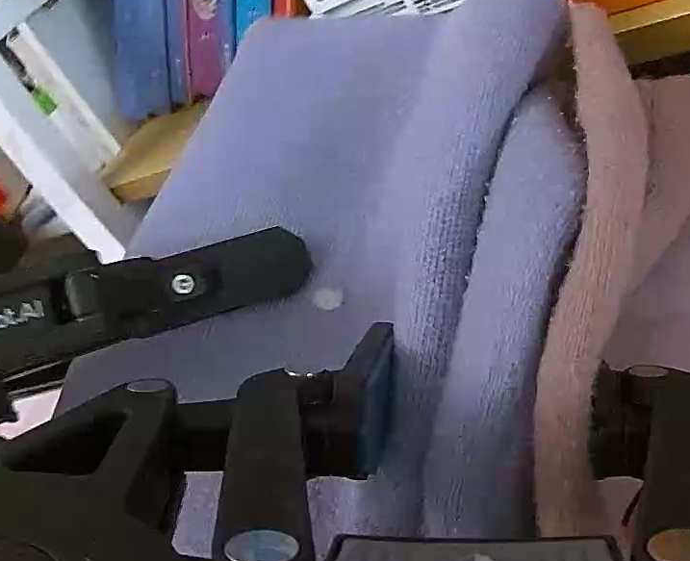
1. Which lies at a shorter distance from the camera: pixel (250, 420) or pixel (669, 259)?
pixel (250, 420)
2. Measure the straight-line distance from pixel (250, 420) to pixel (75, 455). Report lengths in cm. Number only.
2.3
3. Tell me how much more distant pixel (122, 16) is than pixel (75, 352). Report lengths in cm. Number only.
25.6
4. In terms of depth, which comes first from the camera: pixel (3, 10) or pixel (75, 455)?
pixel (75, 455)
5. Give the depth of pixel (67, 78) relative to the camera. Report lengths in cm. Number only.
42.9
